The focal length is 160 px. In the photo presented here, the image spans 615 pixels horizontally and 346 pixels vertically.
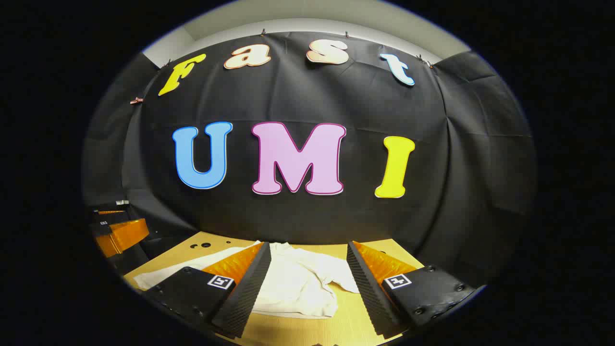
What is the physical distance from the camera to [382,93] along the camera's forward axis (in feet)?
1.517

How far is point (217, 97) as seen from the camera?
0.433m

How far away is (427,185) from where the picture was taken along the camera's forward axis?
0.584 m

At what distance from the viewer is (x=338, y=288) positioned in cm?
35.9

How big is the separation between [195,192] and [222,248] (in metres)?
0.314

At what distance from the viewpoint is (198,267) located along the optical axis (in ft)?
1.188

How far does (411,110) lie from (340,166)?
16.66 inches

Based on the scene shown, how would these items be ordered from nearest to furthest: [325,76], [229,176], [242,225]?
[325,76] → [229,176] → [242,225]

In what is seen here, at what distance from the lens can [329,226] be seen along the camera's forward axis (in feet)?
2.080

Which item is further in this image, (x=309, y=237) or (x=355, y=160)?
(x=309, y=237)

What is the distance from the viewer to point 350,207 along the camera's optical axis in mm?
602

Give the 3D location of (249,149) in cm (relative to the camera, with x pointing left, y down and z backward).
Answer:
(20.7, -11.0, -50.5)

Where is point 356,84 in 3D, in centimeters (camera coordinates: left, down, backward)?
(-17.7, -38.2, -45.1)

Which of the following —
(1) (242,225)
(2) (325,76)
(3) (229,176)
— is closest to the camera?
(2) (325,76)

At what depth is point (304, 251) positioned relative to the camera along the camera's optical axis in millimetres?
587

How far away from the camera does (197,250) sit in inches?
19.39

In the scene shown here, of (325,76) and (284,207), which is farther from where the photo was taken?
(284,207)

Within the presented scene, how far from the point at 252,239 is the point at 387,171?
70.0 cm

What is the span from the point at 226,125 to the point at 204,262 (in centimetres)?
60.3

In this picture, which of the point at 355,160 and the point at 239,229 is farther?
the point at 239,229

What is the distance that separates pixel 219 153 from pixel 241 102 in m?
0.225

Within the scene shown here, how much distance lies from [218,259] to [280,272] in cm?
26.3

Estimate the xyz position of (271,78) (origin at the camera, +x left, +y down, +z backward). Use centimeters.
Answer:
(13.1, -39.3, -42.8)
